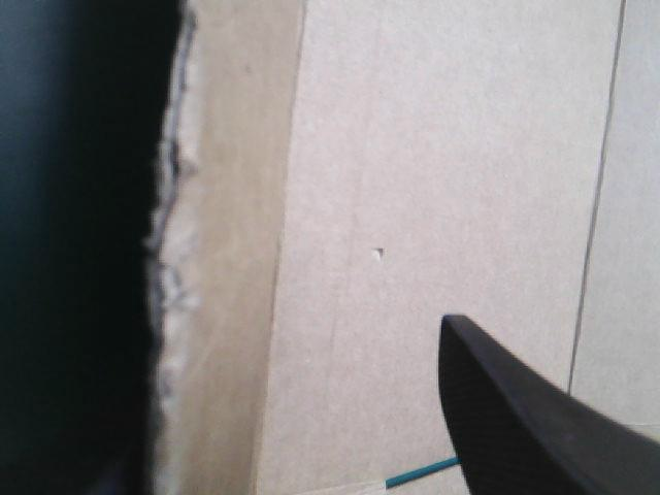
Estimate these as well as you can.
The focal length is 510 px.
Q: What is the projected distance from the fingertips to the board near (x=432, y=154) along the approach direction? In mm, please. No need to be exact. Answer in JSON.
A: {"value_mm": 101}
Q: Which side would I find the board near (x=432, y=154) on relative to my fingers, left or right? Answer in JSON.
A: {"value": "right"}
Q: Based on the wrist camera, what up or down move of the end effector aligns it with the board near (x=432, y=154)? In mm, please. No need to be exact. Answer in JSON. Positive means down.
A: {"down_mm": -25}
